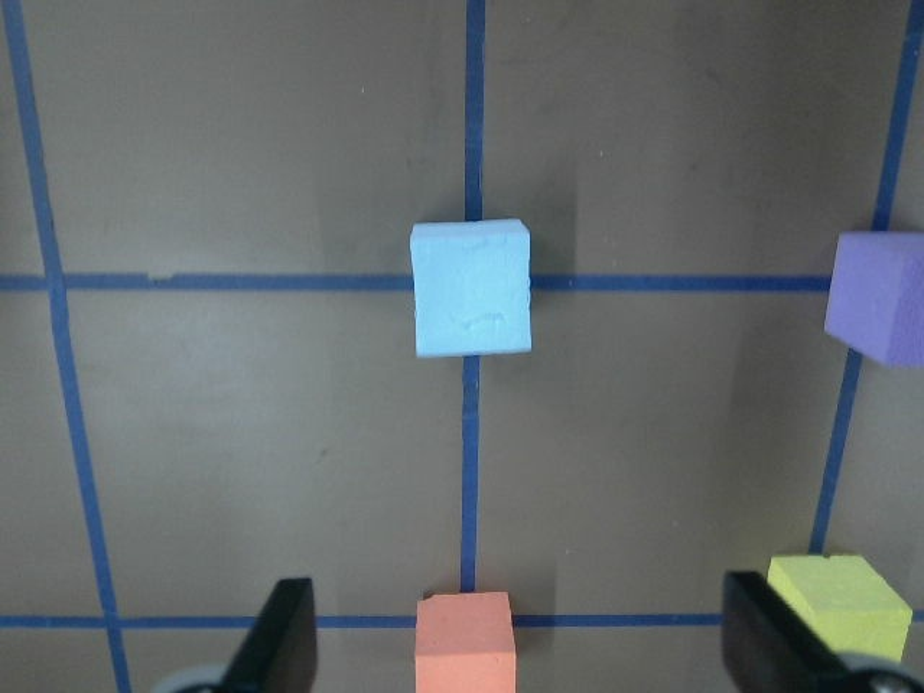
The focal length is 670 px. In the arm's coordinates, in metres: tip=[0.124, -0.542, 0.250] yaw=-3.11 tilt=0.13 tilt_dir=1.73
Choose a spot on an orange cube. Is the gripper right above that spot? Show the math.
Orange cube: at (467, 653)
Spot straight below the gripper: (477, 340)
Gap right in the picture ≈ -0.011 m
Gap up in the picture ≈ -0.184 m
Picture right, in the arm's axes = (cos(yaw), sin(yaw)) = (cos(-3.11), sin(-3.11)) = (-1.000, -0.032)
Picture up, in the arm's axes = (-sin(yaw), cos(yaw)) = (0.032, -1.000)
Move = gap right * picture right + gap up * picture up = -0.011 * (-1.000, -0.032) + (-0.184) * (0.032, -1.000) = (0.005, 0.184) m
Target = tip + move = (0.124, -0.542) + (0.005, 0.184) = (0.129, -0.358) m
Distance to move = sqrt(0.005^2 + 0.184^2) = 0.184 m
Lined up (within 0.02 m)? 0.184 >= 0.02, so no
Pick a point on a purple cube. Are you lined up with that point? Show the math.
Purple cube: at (877, 282)
Spot straight below the gripper: (477, 340)
Gap right in the picture ≈ 0.213 m
Gap up in the picture ≈ 0.037 m
Picture right, in the arm's axes = (cos(yaw), sin(yaw)) = (cos(-3.11), sin(-3.11)) = (-1.000, -0.032)
Picture up, in the arm's axes = (-sin(yaw), cos(yaw)) = (0.032, -1.000)
Move = gap right * picture right + gap up * picture up = 0.213 * (-1.000, -0.032) + 0.037 * (0.032, -1.000) = (-0.212, -0.044) m
Target = tip + move = (0.124, -0.542) + (-0.212, -0.044) = (-0.088, -0.586) m
Distance to move = sqrt((-0.212)^2 + (-0.044)^2) = 0.217 m
Lined up (within 0.02 m)? 0.217 >= 0.02, so no
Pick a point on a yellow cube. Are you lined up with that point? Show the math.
Yellow cube: at (839, 595)
Spot straight below the gripper: (477, 340)
Gap right in the picture ≈ 0.223 m
Gap up in the picture ≈ -0.162 m
Picture right, in the arm's axes = (cos(yaw), sin(yaw)) = (cos(-3.11), sin(-3.11)) = (-1.000, -0.032)
Picture up, in the arm's axes = (-sin(yaw), cos(yaw)) = (0.032, -1.000)
Move = gap right * picture right + gap up * picture up = 0.223 * (-1.000, -0.032) + (-0.162) * (0.032, -1.000) = (-0.228, 0.155) m
Target = tip + move = (0.124, -0.542) + (-0.228, 0.155) = (-0.104, -0.387) m
Distance to move = sqrt((-0.228)^2 + 0.155^2) = 0.276 m
Lined up (within 0.02 m)? 0.276 >= 0.02, so no
